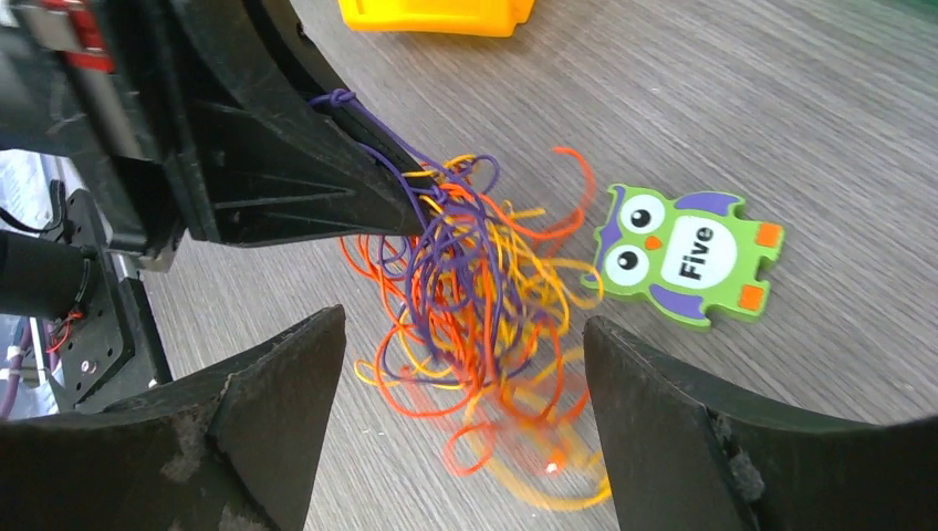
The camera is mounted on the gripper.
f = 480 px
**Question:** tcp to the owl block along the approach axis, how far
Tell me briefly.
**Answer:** About 43 mm along the axis.

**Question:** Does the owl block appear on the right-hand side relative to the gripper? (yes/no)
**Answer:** Yes.

